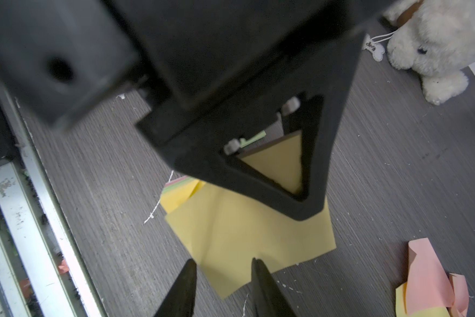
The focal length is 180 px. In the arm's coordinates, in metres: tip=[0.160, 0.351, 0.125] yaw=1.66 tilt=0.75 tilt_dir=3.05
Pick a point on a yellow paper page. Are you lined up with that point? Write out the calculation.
Yellow paper page: pixel (432, 316)
Going straight down, the gripper lands at: (226, 263)
Gap right in the picture ~ 0.272 m
Gap up in the picture ~ -0.081 m
Picture right, in the arm's axes = (cos(yaw), sin(yaw)) = (cos(1.66), sin(1.66)) = (-0.089, 0.996)
Picture up, in the arm's axes = (-sin(yaw), cos(yaw)) = (-0.996, -0.089)
Move = gap right * picture right + gap up * picture up = 0.272 * (-0.089, 0.996) + (-0.081) * (-0.996, -0.089) = (0.056, 0.278) m
New position = tip + move = (0.160, 0.351) + (0.056, 0.278) = (0.216, 0.629) m
Distance to move = sqrt(0.056**2 + 0.278**2) = 0.284 m
Lined up (within 0.02 m)? 0.284 >= 0.02, so no
